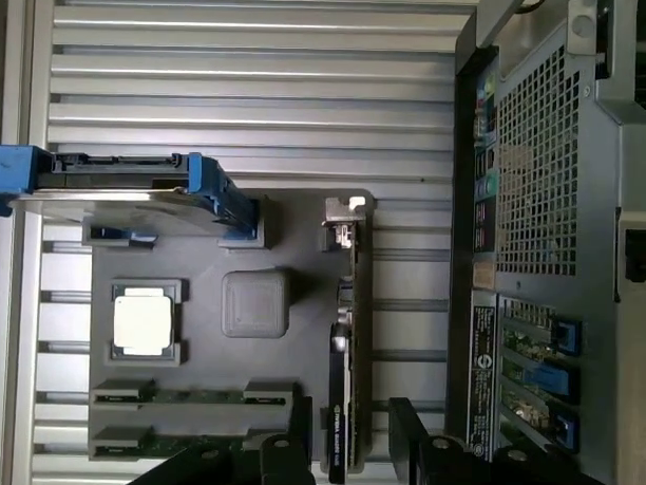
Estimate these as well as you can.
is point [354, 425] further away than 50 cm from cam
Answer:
No.
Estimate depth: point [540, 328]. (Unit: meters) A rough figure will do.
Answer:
~0.23 m.
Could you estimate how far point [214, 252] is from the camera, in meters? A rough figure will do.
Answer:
~0.32 m.
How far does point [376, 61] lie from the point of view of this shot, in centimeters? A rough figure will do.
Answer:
~33 cm.
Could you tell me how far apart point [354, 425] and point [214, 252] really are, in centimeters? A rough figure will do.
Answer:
~16 cm.
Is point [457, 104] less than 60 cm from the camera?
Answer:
Yes.
